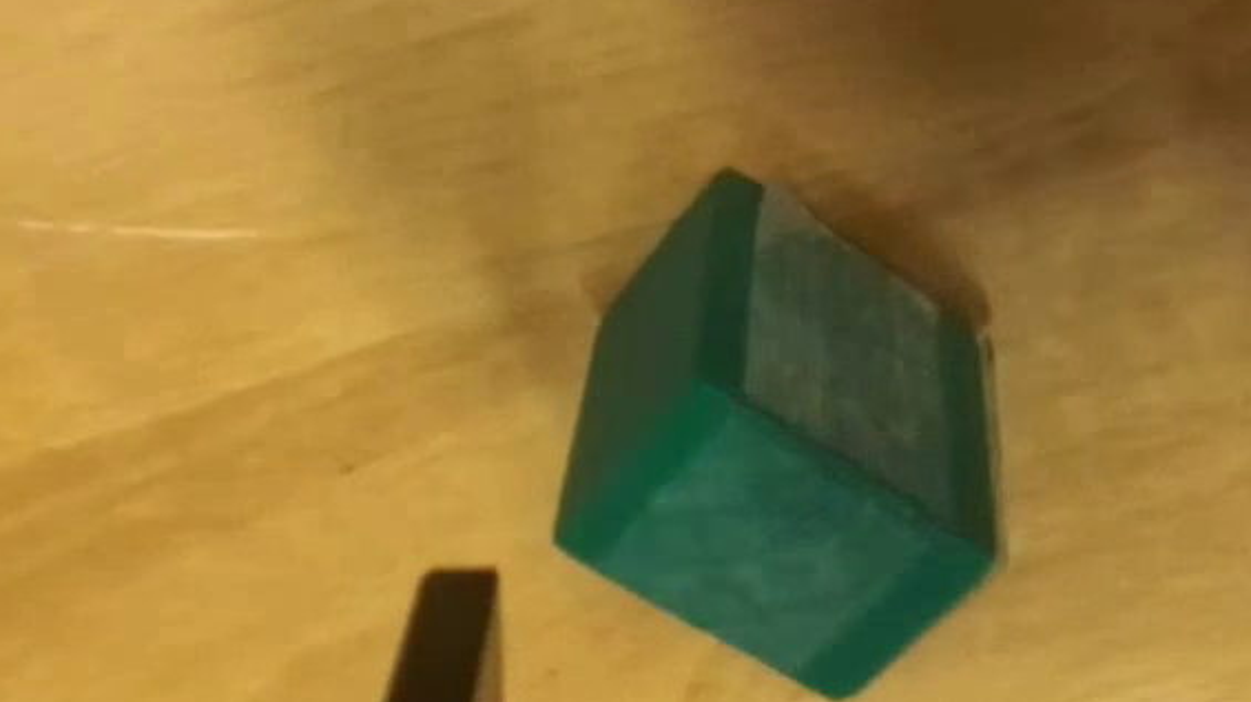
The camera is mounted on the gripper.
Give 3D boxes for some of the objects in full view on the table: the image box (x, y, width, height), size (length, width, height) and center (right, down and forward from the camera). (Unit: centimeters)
1. green cube block: [556, 171, 443, 527]; [3.8, 2.7, 4.2]; [1.7, 0.6, 17.4] cm

